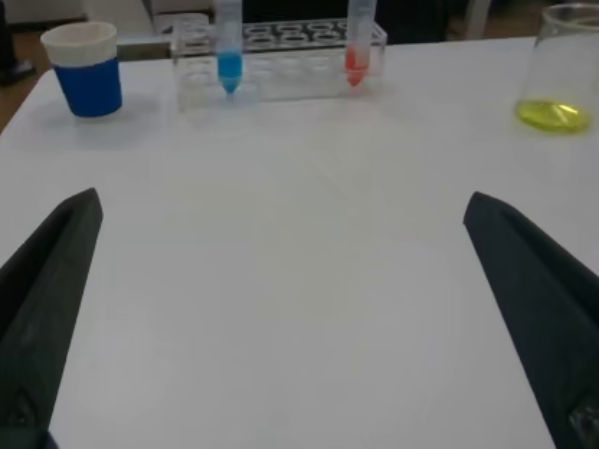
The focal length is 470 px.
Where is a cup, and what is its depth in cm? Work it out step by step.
Position in the image: (97, 95)
Edges: (77, 23), (85, 117)
Apparent size = sqrt((85 - 77)^2 + (117 - 23)^2) = 94 px
True size: about 10.6 cm
Distance = focal length * true size / apparent size = 470 * 10.6 / 94 = 53.0 cm
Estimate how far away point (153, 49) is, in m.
2.04
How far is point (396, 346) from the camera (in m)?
0.28
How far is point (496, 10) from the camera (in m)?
3.13
